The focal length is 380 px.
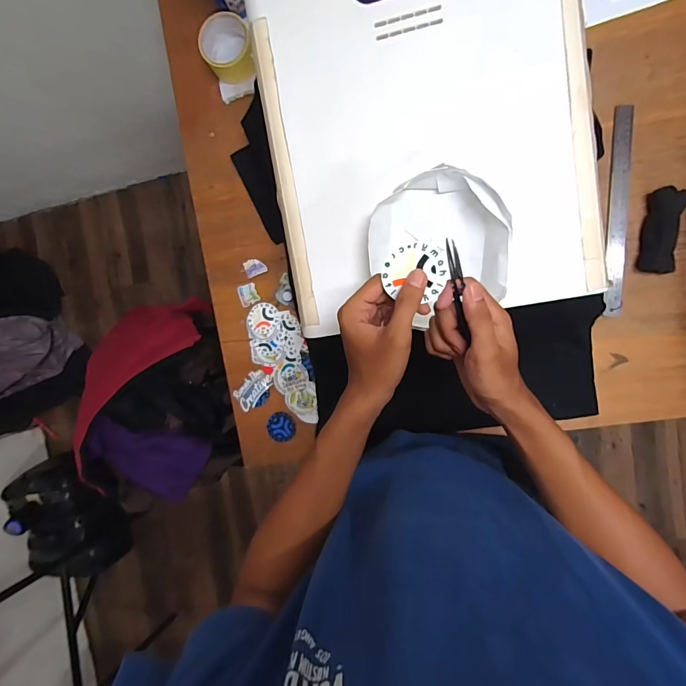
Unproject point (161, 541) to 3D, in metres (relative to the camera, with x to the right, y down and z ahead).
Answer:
(-0.833, 0.912, 1.739)

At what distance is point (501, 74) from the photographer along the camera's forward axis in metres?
0.480

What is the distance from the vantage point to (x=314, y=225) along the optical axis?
52.9 cm

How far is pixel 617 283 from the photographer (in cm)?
62.5

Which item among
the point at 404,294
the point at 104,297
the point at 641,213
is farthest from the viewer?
the point at 104,297

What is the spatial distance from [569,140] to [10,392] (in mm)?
2043

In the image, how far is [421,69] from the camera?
497 mm

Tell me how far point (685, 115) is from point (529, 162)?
0.322m

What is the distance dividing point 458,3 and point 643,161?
38.0cm

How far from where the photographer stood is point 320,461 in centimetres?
37.9

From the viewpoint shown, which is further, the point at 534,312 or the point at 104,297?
the point at 104,297

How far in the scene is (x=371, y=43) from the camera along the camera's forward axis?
1.617ft

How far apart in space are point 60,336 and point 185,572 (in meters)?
1.231

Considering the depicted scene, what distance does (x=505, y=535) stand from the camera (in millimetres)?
324

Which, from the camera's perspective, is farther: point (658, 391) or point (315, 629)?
point (658, 391)

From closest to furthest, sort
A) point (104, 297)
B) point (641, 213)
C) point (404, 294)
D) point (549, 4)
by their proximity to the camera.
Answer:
point (404, 294), point (549, 4), point (641, 213), point (104, 297)

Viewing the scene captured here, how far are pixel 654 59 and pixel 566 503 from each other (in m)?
0.686

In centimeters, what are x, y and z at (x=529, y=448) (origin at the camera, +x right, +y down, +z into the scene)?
(18.0, 10.2, 36.7)

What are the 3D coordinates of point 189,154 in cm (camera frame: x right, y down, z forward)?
(-28.8, -35.2, 72.3)

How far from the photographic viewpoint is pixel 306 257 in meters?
0.533

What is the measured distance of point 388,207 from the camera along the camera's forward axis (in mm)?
502

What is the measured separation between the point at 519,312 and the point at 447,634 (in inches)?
20.87

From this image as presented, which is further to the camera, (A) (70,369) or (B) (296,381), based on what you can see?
(A) (70,369)
